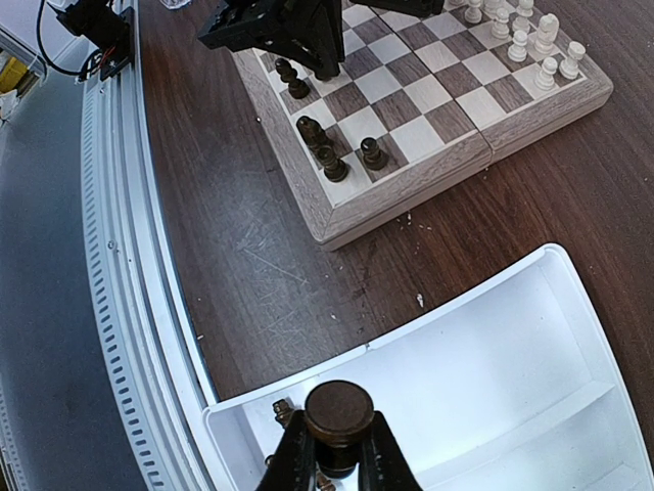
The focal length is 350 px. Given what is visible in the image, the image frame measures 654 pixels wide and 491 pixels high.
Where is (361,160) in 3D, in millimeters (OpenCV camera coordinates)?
(21, -60, 247)

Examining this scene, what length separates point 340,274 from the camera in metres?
0.257

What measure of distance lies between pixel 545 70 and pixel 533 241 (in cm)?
13.1

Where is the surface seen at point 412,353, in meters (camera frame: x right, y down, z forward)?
(0.055, 0.076, 0.226)

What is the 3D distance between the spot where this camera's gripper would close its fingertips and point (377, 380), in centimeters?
14.4

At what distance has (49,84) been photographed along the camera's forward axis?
0.516 m

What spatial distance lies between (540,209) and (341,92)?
18.1 cm

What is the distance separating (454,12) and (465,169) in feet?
0.538

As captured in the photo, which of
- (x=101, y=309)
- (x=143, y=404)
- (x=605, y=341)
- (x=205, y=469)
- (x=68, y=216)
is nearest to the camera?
(x=605, y=341)

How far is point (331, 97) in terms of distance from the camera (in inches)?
10.54

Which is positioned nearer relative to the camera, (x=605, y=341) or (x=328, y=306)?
(x=605, y=341)

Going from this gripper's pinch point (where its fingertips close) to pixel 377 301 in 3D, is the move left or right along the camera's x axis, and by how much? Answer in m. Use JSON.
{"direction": "right", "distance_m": 0.031}

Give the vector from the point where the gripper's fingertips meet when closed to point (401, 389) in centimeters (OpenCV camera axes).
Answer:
(4.6, 4.6, 12.9)

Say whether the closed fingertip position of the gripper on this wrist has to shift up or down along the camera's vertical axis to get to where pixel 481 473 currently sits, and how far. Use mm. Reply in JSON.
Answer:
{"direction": "down", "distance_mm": 106}

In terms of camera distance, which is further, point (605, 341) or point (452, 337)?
point (452, 337)

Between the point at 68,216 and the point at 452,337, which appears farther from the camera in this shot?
the point at 68,216

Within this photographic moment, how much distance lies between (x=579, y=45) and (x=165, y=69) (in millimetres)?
464

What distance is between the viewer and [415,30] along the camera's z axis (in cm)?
26.3

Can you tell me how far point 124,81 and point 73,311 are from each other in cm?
33.1

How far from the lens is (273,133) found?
27.5 cm

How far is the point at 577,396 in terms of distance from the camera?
0.583 feet

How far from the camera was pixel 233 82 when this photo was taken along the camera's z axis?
338 millimetres

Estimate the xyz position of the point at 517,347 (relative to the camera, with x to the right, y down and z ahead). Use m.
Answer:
(0.127, 0.071, 0.207)

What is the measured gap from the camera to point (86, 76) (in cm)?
45.8

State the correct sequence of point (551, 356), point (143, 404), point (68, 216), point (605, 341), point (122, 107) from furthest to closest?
point (122, 107) > point (68, 216) > point (143, 404) > point (551, 356) > point (605, 341)

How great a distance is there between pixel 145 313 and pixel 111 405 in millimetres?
113

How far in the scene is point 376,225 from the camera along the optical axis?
253 millimetres
